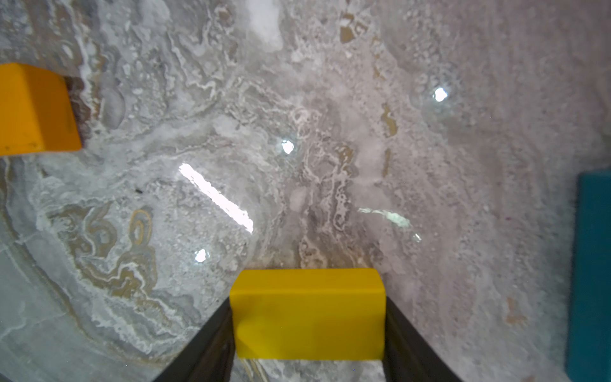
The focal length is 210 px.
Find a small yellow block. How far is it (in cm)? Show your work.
Pixel: (304, 313)
Edge pixels: (232, 314), (385, 314)
Span in pixels = 385 − 232 = 153 px
Physical span ≈ 5.9 cm
Depth = focal length × physical span / span in pixels = 210 × 5.9 / 153 = 8.1 cm
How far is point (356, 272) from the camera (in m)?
0.09
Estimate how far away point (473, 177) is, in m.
0.09
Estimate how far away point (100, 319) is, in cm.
10.8
